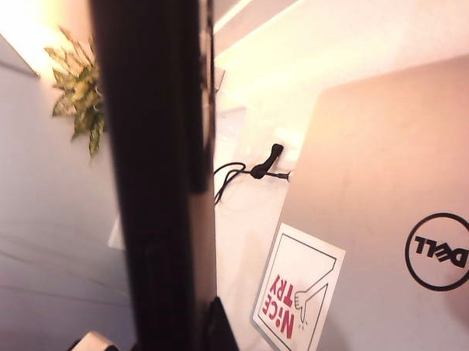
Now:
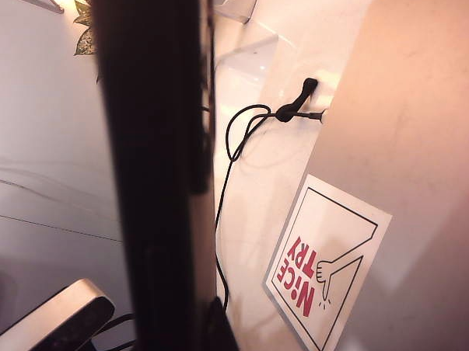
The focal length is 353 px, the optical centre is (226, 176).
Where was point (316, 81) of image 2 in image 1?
[281, 146]
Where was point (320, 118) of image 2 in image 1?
[286, 178]
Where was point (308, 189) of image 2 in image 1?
[282, 235]
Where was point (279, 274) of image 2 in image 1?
[264, 308]
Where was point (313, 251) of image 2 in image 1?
[291, 284]
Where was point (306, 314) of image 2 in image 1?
[288, 337]
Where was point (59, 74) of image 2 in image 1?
[37, 136]
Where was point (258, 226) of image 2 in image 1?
[240, 270]
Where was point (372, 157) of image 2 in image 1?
[328, 208]
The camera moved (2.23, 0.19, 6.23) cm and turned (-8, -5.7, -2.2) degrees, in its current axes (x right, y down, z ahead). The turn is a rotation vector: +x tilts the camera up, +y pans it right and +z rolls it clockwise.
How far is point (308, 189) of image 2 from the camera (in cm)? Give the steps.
Same point in image 1: (282, 235)
Lens distortion: small
Corrected for the turn = (282, 235) rotated by (8, 5.7, 2.2) degrees = (316, 189)
Disparity in x = 316 - 308 = 8 px, too small to triangulate
Depth by eye ~ 25.2 cm
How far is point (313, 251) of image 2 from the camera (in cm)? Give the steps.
Same point in image 1: (291, 284)
Lens distortion: small
Corrected for the turn = (291, 284) rotated by (8, 5.7, 2.2) degrees = (322, 237)
Disparity in y = 237 - 251 = -14 px
Pixels from centre = 237 - 176 = 61 px
Depth = (focal length * move down - pixels from centre * move ahead) / disparity = (353 * 0.19 - 61 * 6.23) / (-14) = (67.07 - 380.03) / (-14) = -312.96 / (-14) = 22.4 cm
